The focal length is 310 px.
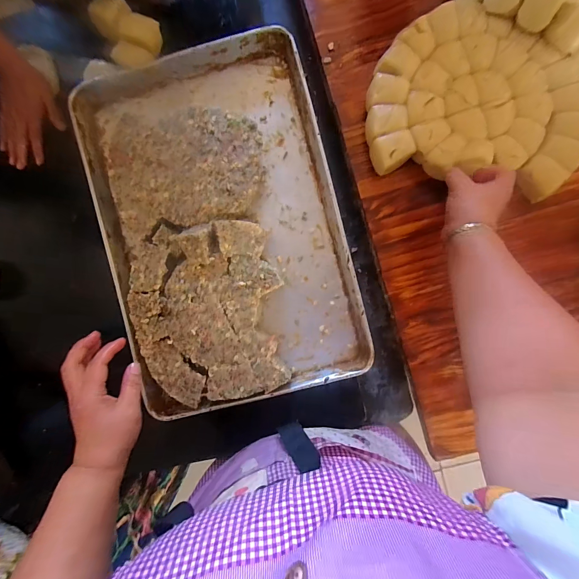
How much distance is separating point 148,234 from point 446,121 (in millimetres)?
514

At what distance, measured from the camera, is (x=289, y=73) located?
1.823ft

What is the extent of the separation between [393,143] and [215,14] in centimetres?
42.3

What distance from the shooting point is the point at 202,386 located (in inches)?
20.61

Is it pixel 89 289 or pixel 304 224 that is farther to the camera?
pixel 89 289

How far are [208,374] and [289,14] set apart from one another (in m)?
0.68

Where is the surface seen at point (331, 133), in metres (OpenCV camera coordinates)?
(0.079, -0.297, 0.586)

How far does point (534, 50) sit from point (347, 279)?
1.452ft

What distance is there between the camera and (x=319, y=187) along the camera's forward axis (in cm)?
55.1

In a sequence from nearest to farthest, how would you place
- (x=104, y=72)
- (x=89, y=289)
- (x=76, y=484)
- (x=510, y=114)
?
(x=76, y=484), (x=510, y=114), (x=104, y=72), (x=89, y=289)

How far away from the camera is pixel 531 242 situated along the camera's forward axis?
1.740ft

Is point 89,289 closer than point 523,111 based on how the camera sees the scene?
No

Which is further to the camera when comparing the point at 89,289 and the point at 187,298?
the point at 89,289

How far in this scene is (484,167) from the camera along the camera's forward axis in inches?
17.50

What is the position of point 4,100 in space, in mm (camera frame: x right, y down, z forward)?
(-531, -352, 566)

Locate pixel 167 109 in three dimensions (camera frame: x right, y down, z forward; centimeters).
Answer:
(-21.1, -31.1, 52.9)

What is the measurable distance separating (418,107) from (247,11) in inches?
14.80

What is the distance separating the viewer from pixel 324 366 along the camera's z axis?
0.56 metres

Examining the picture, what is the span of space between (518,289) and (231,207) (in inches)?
16.33

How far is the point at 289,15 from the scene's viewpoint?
0.57 m

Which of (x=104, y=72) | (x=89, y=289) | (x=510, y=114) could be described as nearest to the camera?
(x=510, y=114)

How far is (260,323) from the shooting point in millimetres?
561

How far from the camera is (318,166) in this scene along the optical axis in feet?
1.76
